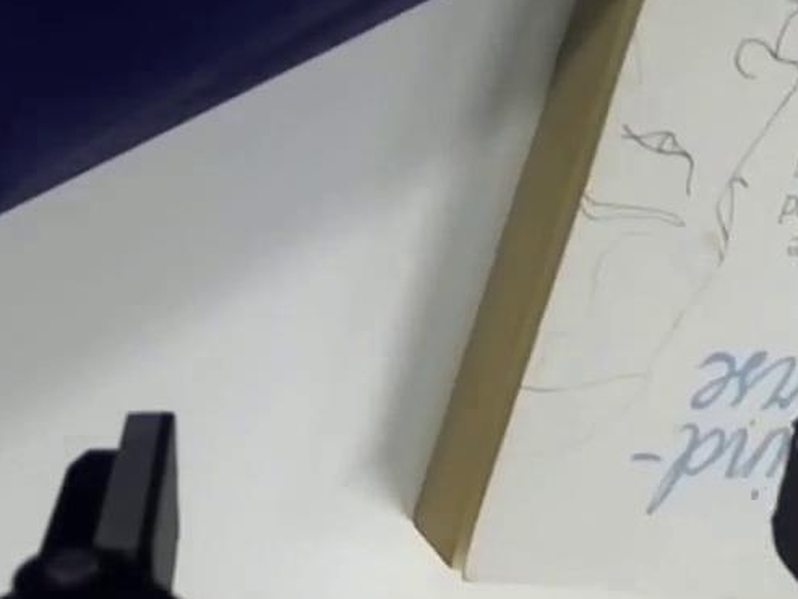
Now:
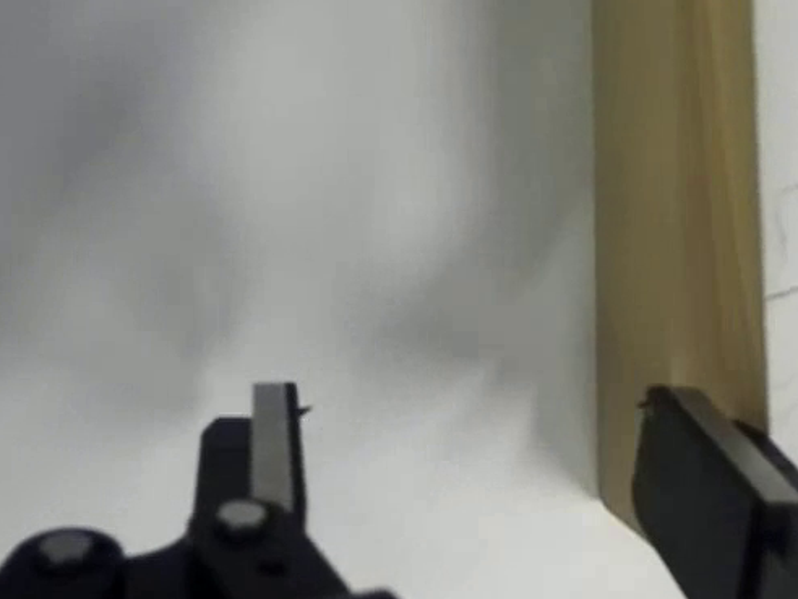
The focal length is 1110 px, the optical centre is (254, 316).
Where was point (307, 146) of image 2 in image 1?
[436, 275]
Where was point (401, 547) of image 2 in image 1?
[378, 551]
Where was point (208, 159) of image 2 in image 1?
[378, 259]
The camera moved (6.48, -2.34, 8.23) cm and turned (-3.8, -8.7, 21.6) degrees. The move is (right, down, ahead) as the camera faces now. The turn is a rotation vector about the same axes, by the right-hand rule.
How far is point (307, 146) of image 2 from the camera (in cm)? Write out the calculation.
In image 1: (436, 275)
Lens distortion: small
Corrected for the turn = (436, 275) rotated by (3.8, 8.7, -21.6) degrees = (569, 100)
Shift in x = 569 - 307 = 262 px
Pixels from centre = 569 - 254 = 315 px
Depth = (focal length * move right - pixels from centre * move ahead) / shift = (1110 * 6.48 - 315 * 8.23) / 262 = (7192.8 - 2592.45) / 262 = 4600.35 / 262 = 17.6 cm
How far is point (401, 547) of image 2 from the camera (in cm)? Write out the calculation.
In image 1: (378, 551)
Lens distortion: small
Corrected for the turn = (378, 551) rotated by (3.8, 8.7, -21.6) degrees = (614, 388)
Shift in x = 614 - 401 = 213 px
Pixels from centre = 614 - 254 = 360 px
Depth = (focal length * move right - pixels from centre * move ahead) / shift = (1110 * 6.48 - 360 * 8.23) / 213 = (7192.8 - 2962.8) / 213 = 4230 / 213 = 19.9 cm
